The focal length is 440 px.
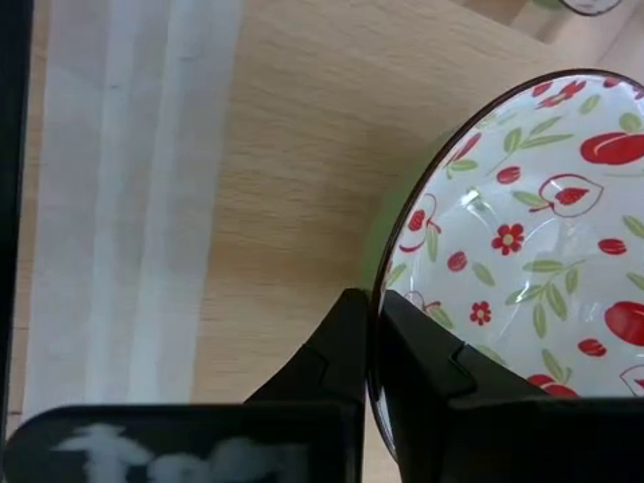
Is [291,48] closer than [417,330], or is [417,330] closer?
[417,330]

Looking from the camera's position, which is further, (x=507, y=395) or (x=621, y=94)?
(x=621, y=94)

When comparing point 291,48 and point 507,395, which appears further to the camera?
point 291,48

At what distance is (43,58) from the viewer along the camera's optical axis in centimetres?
10.9

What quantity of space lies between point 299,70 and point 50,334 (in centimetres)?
10.4

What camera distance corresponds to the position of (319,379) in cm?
6.4

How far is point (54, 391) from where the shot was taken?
12.2 centimetres

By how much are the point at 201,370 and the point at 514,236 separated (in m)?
0.116

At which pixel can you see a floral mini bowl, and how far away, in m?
(541, 242), 0.155 m

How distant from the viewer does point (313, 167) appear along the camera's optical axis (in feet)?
0.466

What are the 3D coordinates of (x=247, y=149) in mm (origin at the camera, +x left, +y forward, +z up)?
(22, 132, 28)

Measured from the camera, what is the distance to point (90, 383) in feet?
0.410

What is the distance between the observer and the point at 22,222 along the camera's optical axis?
0.114 metres

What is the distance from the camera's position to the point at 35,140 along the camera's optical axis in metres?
0.112

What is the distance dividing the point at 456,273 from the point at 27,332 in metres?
0.130

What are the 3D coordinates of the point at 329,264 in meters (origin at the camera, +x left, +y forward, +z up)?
(-0.003, 0.151, -0.008)

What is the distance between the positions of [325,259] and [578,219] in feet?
0.299

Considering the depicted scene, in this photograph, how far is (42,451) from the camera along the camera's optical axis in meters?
0.034
